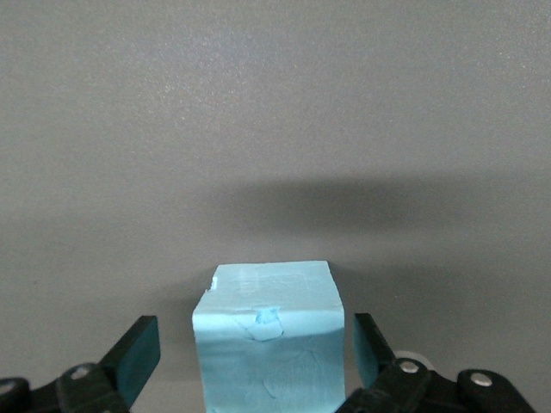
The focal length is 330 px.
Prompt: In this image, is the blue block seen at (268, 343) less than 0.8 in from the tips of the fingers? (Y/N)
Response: N

